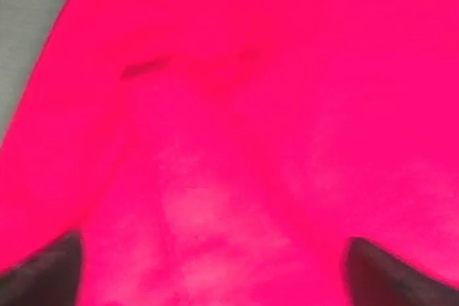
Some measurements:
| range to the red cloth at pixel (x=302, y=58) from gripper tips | 12.5 centimetres. |
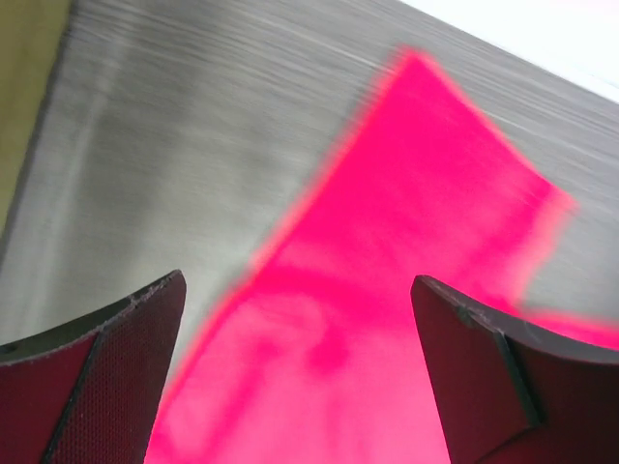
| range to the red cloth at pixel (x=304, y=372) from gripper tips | 14.8 centimetres. |
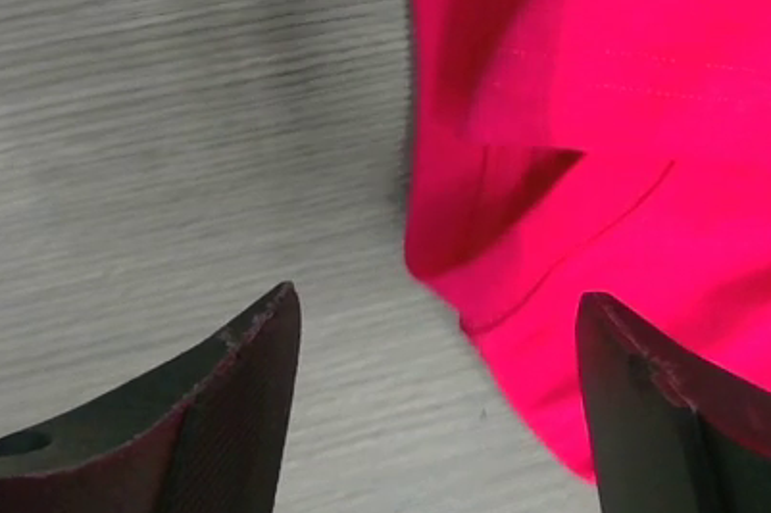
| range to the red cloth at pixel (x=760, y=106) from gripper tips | 8.6 centimetres. |
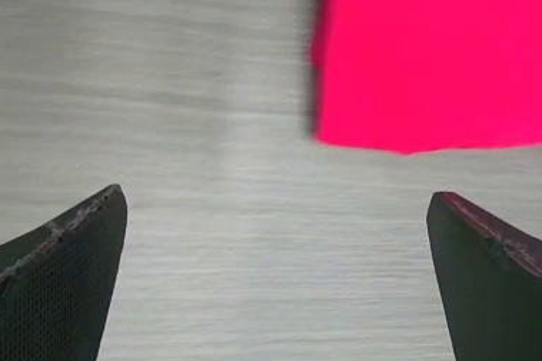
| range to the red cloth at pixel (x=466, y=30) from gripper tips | 28.7 centimetres. |
